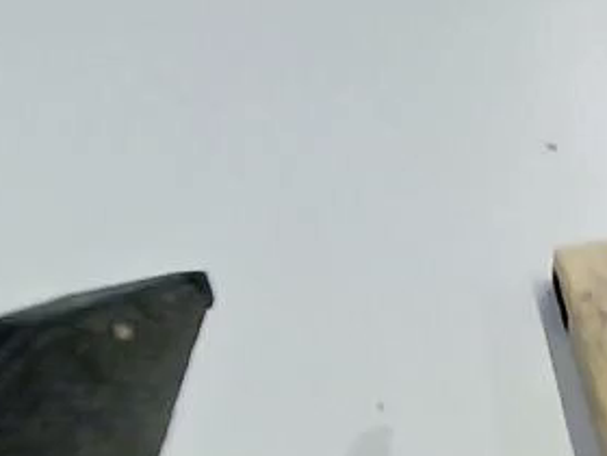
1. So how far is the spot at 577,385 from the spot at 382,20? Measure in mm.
177 mm
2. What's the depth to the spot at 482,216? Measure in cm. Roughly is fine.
18 cm
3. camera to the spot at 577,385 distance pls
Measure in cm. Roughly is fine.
14 cm
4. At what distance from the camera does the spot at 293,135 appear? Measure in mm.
223 mm
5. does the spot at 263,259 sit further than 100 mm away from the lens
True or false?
True
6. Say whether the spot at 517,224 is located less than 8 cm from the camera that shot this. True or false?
False
